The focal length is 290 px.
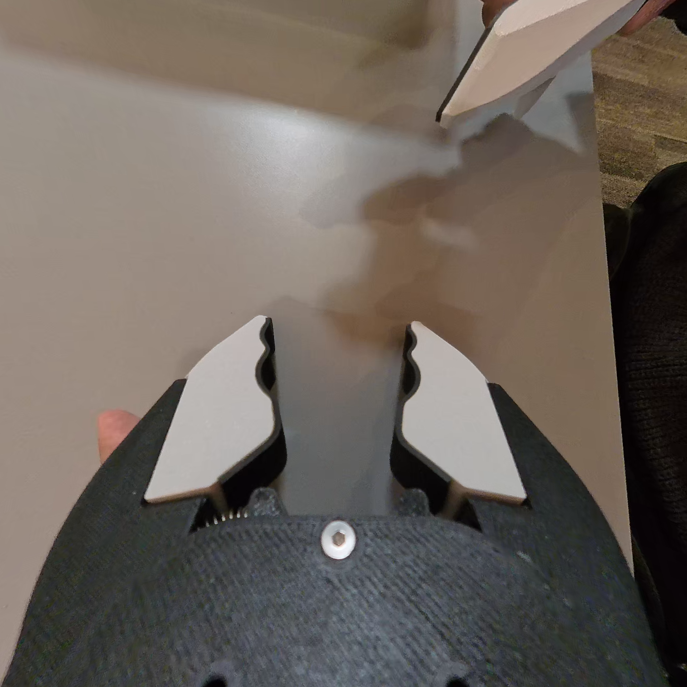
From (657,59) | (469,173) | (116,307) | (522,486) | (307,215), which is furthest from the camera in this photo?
(657,59)

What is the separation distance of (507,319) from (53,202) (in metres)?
0.24

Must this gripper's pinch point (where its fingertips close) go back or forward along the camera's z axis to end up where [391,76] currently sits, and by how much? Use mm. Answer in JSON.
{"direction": "forward", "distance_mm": 40}

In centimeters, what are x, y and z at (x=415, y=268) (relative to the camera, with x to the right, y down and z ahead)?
(4.0, -4.2, 16.1)

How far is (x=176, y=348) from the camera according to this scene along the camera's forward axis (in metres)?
0.14

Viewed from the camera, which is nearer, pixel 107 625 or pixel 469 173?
pixel 107 625

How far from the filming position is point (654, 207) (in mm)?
247

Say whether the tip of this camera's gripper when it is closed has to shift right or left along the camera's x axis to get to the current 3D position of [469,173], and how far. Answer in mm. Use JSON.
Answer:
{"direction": "right", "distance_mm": 80}

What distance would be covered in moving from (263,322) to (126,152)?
0.408 ft

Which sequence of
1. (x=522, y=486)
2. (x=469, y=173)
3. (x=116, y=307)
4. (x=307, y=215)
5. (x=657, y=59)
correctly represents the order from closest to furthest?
(x=522, y=486)
(x=116, y=307)
(x=307, y=215)
(x=469, y=173)
(x=657, y=59)

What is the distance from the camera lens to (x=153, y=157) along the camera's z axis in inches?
5.98

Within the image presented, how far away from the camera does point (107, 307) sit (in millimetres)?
135

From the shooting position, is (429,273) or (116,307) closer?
(116,307)

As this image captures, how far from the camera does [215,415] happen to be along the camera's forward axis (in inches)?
3.09

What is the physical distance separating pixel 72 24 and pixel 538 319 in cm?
30.9

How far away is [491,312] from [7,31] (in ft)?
0.99

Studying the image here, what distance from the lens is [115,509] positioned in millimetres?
58

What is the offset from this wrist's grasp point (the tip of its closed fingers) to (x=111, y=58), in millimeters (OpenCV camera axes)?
(-126, -148, 15)

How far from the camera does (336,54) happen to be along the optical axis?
0.18 metres

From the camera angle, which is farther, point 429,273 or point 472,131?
point 472,131

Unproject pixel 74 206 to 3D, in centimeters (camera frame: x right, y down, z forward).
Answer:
(-13.2, -6.7, 14.1)

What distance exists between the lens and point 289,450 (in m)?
0.13

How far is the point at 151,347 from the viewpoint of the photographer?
0.13 m

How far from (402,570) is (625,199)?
1.65m

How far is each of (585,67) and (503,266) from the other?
181mm

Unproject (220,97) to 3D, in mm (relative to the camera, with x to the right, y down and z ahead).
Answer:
(-70, -140, 164)

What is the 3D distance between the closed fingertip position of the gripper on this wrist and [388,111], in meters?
0.14
